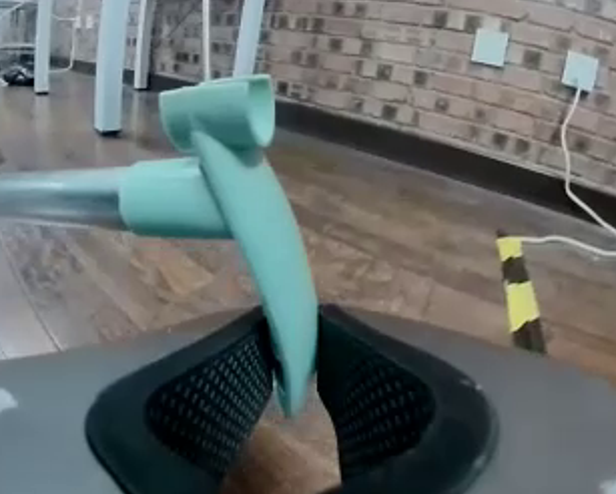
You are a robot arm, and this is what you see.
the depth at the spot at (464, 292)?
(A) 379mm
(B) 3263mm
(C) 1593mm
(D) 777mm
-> A
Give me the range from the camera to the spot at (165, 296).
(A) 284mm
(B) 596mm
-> A
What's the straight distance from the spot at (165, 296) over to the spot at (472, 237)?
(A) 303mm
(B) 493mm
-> B
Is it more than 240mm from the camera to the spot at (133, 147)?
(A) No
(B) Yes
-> B
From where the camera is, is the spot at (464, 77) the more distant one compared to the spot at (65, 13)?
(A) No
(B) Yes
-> A
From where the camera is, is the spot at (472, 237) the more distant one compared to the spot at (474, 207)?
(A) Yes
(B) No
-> B
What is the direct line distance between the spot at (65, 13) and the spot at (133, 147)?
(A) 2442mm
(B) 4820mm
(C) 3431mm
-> A
